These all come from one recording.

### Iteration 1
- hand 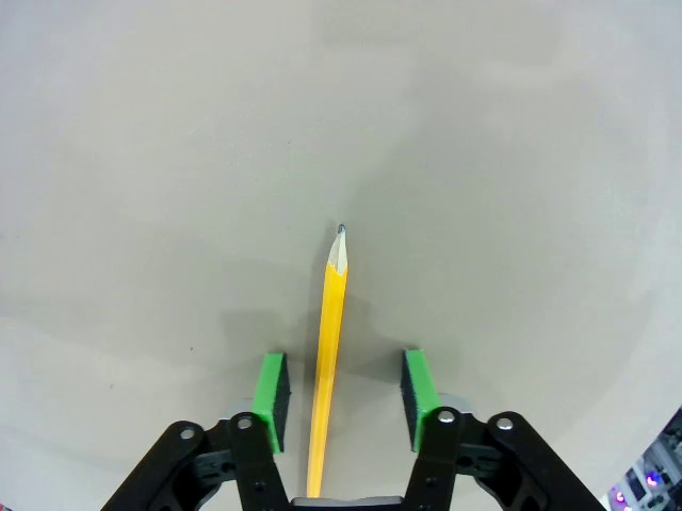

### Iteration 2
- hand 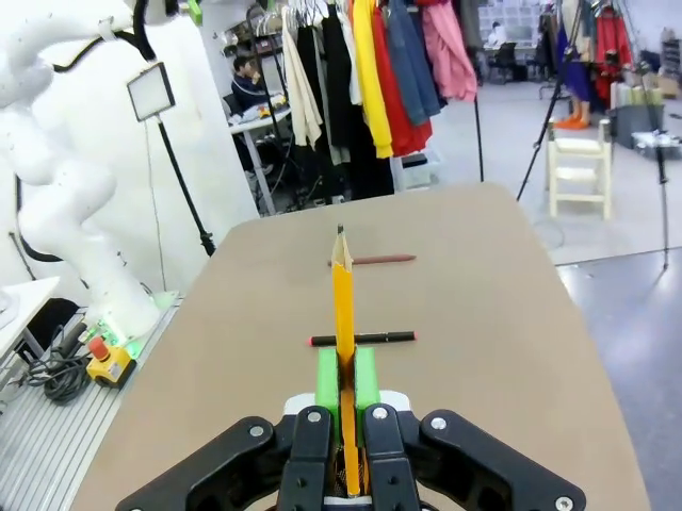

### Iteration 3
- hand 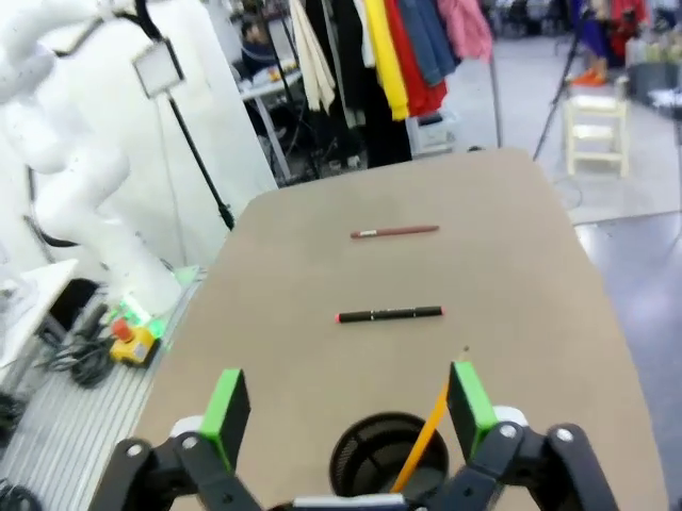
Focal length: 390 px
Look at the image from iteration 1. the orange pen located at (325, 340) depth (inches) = 5.6

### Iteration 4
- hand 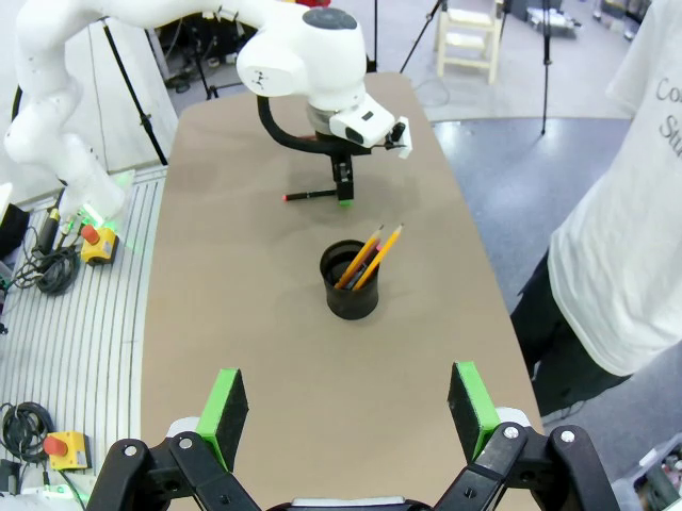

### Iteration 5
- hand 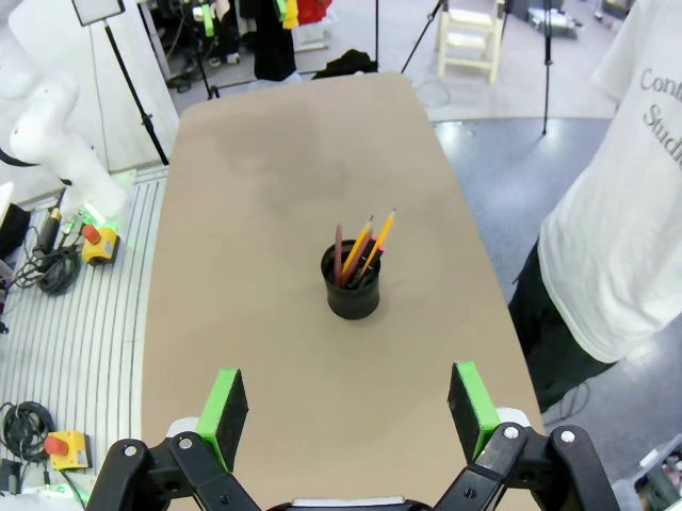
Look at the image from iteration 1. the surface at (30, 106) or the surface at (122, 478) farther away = surface at (122, 478)
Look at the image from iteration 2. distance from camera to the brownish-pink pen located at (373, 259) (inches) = 23.9
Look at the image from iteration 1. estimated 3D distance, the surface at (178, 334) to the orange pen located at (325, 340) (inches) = 2.4
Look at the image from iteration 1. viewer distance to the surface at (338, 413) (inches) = 6.7
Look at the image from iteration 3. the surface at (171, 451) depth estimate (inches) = 3.7
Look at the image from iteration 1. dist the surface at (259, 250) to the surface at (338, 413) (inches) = 3.4
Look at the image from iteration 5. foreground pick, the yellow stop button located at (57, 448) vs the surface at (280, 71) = yellow stop button located at (57, 448)
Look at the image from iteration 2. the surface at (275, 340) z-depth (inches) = 19.9
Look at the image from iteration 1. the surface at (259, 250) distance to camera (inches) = 5.2
